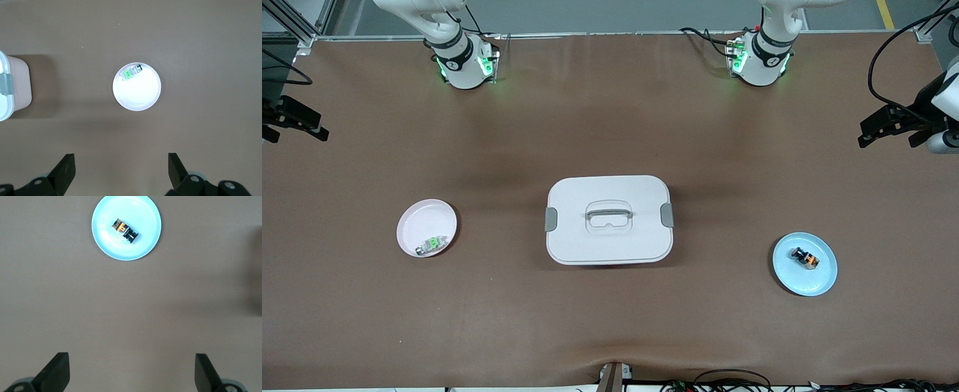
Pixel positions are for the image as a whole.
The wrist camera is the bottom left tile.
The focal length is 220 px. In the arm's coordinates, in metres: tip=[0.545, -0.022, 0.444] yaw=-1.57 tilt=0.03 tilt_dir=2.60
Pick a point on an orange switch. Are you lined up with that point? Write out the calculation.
Orange switch: pixel (125, 231)
Where the gripper would land: (144, 288)
Gap right in the image: about -0.046 m
Gap up in the image: about 0.156 m
Image right, in the arm's axes = (cos(yaw), sin(yaw)) = (cos(-1.57), sin(-1.57)) = (0.001, -1.000)
Image up, in the arm's axes = (-sin(yaw), cos(yaw)) = (1.000, 0.001)
Move = gap right * image right + gap up * image up = -0.046 * (0.001, -1.000) + 0.156 * (1.000, 0.001) = (0.156, 0.046) m
New position = tip + move = (0.545, -0.022) + (0.156, 0.046) = (0.701, 0.024) m
Distance to move = sqrt(0.156^2 + 0.046^2) = 0.163 m
Lined up (within 0.02 m)? 0.163 >= 0.02, so no
